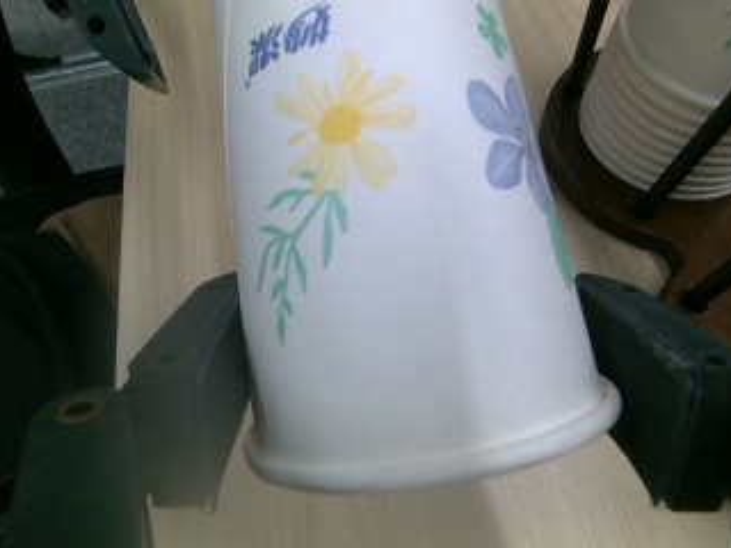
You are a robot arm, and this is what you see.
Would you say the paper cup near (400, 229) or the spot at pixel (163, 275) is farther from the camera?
spot at pixel (163, 275)

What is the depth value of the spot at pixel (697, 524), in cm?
15

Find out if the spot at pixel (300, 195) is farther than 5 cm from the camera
yep

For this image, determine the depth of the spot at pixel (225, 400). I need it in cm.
7

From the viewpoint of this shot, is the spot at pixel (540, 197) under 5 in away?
yep

